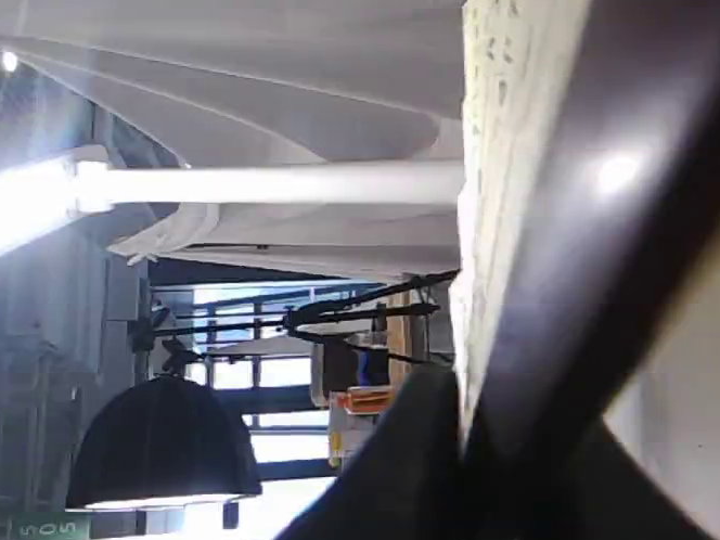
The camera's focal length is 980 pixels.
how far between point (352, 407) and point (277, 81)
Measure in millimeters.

Around 1592 millimeters, point to point.

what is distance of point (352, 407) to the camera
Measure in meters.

It's roughly 3.519 meters from the lens.

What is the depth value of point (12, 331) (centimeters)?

I'd estimate 578.6 centimeters.

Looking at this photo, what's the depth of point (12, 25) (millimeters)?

2062 millimeters.

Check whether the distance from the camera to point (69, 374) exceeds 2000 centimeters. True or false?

False

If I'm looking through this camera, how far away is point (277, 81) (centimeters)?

The camera is 221.3 centimeters from point (277, 81).

